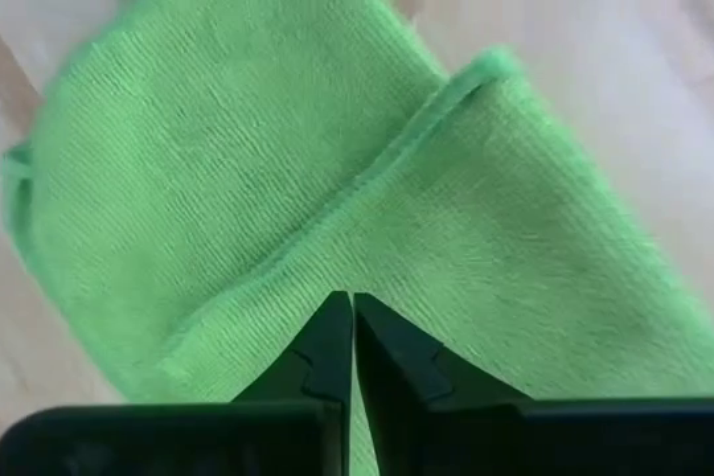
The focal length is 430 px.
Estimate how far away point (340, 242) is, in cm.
14.1
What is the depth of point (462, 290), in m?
0.14
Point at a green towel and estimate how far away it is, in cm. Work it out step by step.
Location: (259, 165)
Opposite edges: (6, 203), (611, 195)
Size in pixels = √((611 − 6)² + (203 − 195)²) = 605 px
Physical size ≈ 20.4 cm
Depth = focal length × physical size ÷ size in pixels = 430 × 20.4 ÷ 605 = 14.5 cm
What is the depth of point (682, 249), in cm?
12.9
